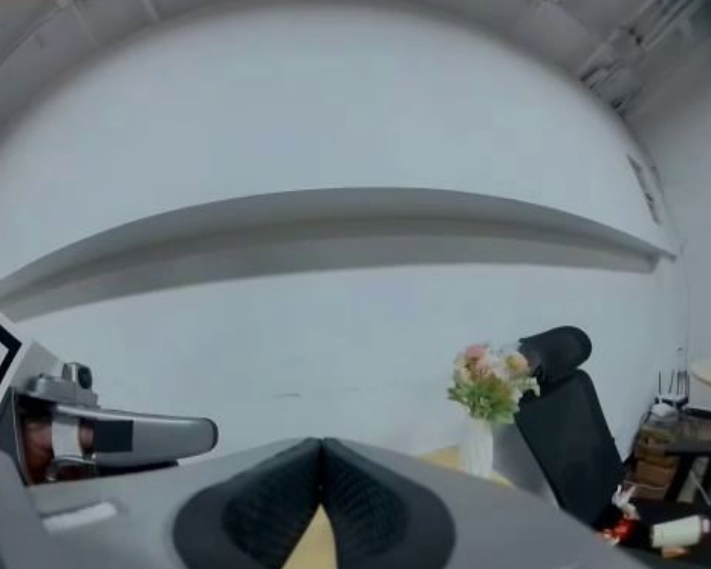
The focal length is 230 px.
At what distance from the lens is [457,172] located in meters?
0.64

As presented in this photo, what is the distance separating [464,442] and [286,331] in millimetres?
522

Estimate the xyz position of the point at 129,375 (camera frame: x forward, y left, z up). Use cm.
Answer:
(49.1, 71.9, -26.6)

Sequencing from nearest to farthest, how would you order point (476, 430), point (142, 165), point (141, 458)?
point (141, 458)
point (476, 430)
point (142, 165)

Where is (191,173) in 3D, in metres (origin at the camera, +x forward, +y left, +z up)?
(0.512, 0.422, 0.316)

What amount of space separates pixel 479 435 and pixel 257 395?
56.2 centimetres

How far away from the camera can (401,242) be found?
0.75m

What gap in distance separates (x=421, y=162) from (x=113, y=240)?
0.94 meters

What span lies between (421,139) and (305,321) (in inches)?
25.09

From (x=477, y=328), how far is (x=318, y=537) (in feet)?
2.42

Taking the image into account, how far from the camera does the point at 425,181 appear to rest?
2.004 feet

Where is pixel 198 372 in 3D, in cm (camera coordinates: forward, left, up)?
(54.4, 45.7, -24.6)

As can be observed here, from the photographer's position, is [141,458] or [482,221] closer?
[141,458]

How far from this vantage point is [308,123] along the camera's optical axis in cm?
60.3

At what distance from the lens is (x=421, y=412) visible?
633mm

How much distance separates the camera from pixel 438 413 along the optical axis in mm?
640

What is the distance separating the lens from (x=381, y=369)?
25.28 inches

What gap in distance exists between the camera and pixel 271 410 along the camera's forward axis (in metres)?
0.56

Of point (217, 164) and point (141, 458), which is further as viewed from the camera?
point (217, 164)

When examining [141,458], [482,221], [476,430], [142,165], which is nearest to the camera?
[141,458]

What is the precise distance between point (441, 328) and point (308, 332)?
41.0cm

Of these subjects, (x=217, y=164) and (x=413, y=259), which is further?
(x=413, y=259)

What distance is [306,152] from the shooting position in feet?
1.88
